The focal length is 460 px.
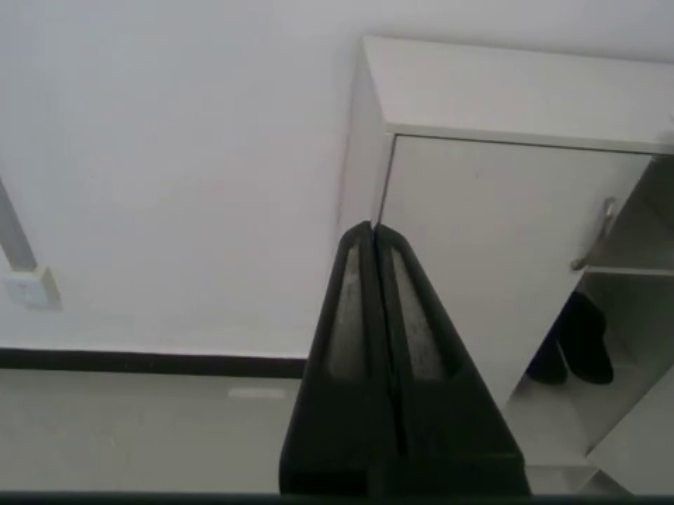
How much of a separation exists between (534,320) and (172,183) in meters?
0.517

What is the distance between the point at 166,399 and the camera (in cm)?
90.1

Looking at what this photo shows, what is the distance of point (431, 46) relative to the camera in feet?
1.759

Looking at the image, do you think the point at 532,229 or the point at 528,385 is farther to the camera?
the point at 528,385

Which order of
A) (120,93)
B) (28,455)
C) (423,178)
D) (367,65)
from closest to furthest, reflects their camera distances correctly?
1. (423,178)
2. (367,65)
3. (120,93)
4. (28,455)

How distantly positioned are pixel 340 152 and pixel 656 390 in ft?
1.805

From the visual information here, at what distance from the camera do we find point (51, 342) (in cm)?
87.8

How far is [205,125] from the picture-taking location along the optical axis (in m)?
0.617

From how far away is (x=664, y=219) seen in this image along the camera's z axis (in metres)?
0.654

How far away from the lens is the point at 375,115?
39.5 centimetres

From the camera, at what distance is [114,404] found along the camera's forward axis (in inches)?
34.82

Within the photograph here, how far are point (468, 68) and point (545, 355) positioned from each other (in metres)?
0.427

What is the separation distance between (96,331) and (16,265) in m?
0.190

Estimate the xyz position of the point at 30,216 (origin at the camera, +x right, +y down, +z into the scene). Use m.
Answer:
(-0.470, -0.055, 0.698)

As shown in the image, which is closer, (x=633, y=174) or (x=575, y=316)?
(x=633, y=174)

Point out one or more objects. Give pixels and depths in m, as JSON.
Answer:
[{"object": "shelf", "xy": [648, 267], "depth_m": 0.568}, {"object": "slim metal handle", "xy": [603, 233], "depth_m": 0.426}]

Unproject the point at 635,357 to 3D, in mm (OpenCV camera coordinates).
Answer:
(449, 158, 687)

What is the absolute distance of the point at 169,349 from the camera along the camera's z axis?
0.899m
